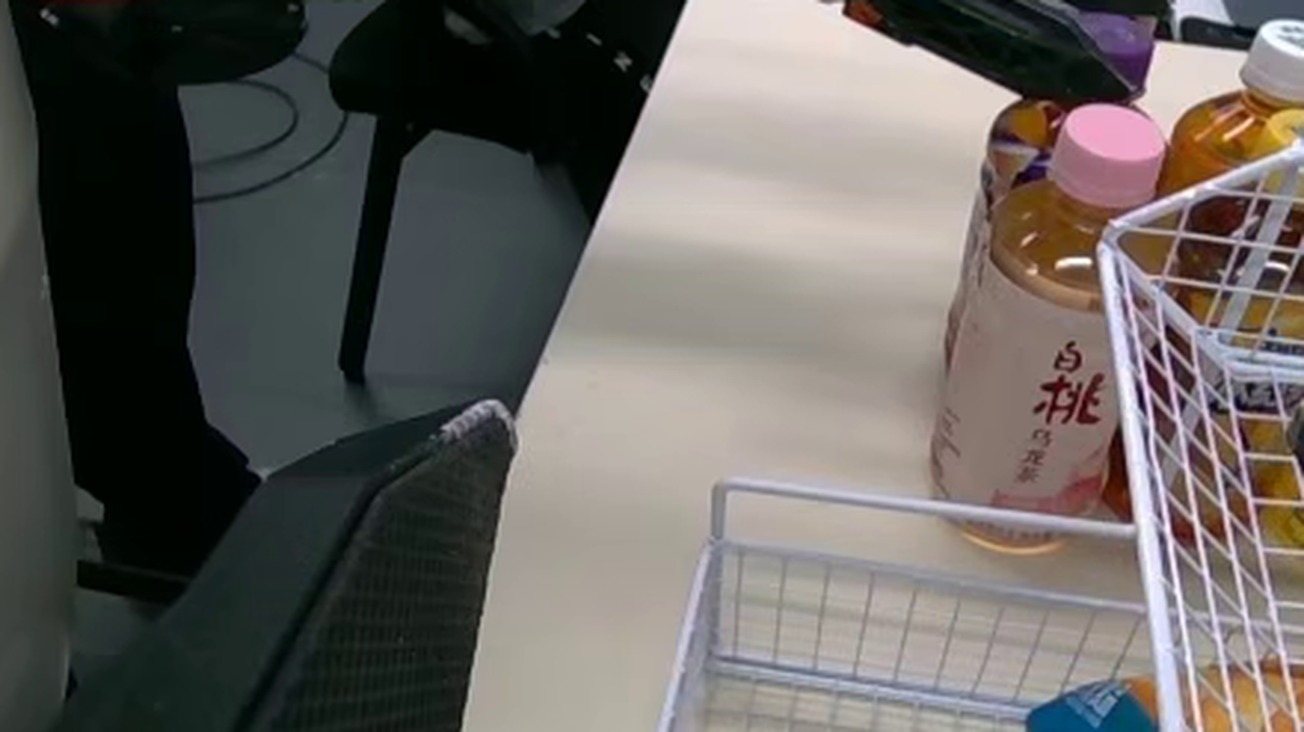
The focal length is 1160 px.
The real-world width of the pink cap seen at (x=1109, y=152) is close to 3cm.
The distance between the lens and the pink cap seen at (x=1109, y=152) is 33cm.
